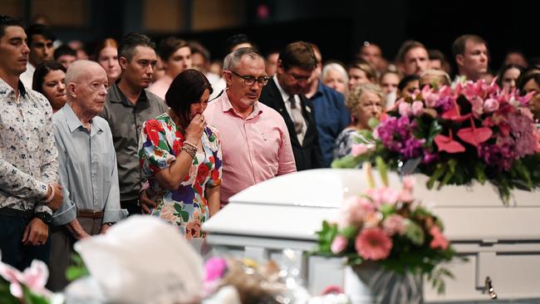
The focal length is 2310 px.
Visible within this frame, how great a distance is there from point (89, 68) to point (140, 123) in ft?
3.63

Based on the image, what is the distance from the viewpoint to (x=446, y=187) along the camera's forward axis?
8.28m

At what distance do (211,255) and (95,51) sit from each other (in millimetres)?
7190

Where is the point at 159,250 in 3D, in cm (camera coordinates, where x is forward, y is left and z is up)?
(602, 29, -26)

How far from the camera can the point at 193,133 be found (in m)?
10.3

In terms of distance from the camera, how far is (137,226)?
6074 mm

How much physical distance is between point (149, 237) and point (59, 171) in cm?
495

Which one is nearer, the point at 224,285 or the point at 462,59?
the point at 224,285

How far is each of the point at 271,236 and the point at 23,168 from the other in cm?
269

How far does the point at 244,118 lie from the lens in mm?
11437

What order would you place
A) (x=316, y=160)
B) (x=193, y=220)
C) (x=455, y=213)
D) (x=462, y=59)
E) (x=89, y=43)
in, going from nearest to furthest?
(x=455, y=213) → (x=193, y=220) → (x=316, y=160) → (x=462, y=59) → (x=89, y=43)

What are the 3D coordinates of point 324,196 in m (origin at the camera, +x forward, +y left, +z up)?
(8.10, -0.19, -0.16)

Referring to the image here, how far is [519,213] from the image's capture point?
8.33 meters

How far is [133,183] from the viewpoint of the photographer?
11977 mm

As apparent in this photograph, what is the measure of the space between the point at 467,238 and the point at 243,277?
1.42 metres

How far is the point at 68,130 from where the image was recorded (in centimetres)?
1105

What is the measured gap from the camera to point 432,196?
8164 mm

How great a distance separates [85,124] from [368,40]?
1469 cm

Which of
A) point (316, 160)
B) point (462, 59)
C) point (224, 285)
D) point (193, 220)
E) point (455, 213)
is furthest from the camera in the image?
point (462, 59)

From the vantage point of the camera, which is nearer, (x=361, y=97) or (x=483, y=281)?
(x=483, y=281)

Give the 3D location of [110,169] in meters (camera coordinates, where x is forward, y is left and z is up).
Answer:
(11.20, 0.77, -0.08)

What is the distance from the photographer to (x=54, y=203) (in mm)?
10391
